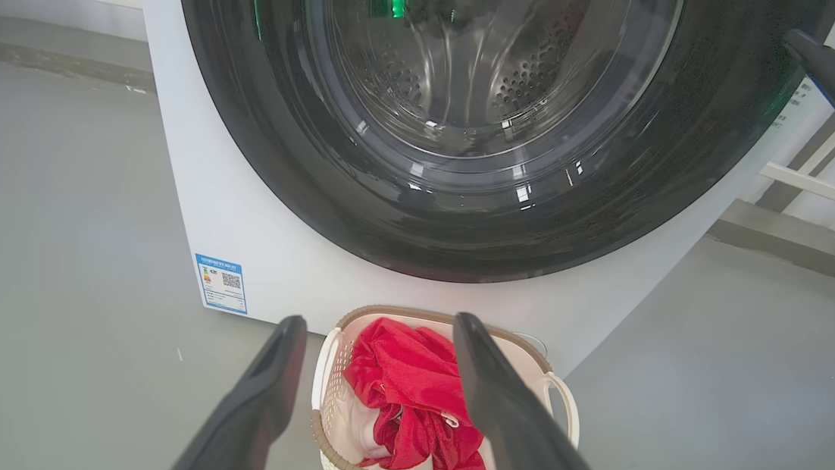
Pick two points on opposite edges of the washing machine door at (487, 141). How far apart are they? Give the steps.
Physical size ≈ 43.9 cm
Endpoints: (235, 141), (756, 141)
Size in the image = 756 - 235 = 521 px
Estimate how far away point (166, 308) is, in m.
0.60
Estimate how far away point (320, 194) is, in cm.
37.1
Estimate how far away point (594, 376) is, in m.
0.65
